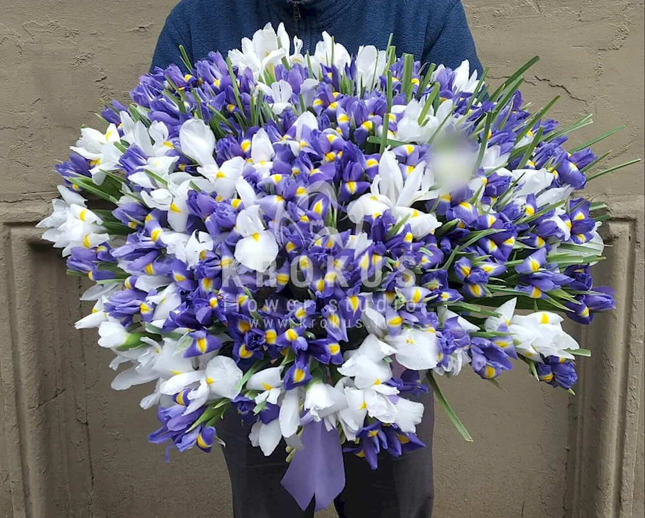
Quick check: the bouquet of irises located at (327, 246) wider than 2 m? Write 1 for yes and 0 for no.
0
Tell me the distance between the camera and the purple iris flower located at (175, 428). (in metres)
1.158 m
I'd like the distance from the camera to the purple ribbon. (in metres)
1.237 m
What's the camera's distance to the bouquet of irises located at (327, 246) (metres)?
1.114 m
